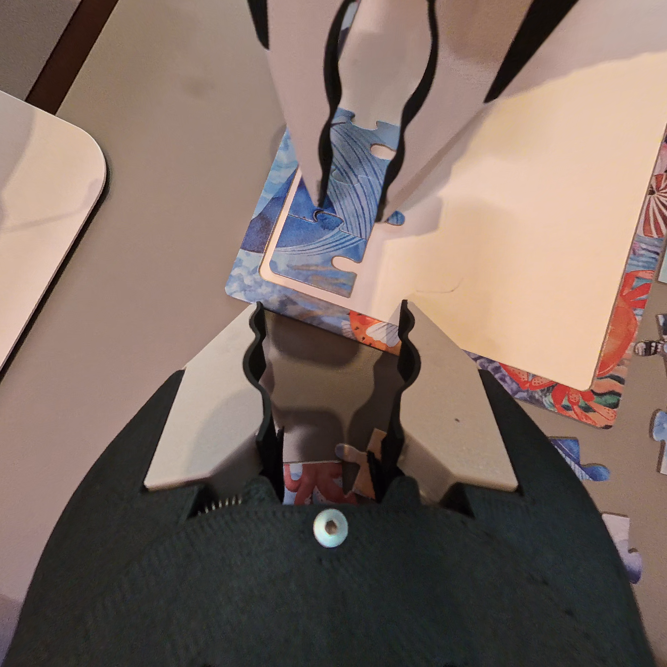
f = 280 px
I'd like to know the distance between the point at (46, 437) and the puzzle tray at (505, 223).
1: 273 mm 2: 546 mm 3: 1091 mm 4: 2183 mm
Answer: 1
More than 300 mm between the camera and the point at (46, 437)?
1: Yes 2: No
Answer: 2
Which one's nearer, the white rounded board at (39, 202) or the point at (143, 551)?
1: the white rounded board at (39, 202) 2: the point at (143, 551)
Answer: 2
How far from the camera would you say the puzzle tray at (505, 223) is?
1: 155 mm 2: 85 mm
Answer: 1
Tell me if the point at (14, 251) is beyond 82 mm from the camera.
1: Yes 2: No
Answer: 1
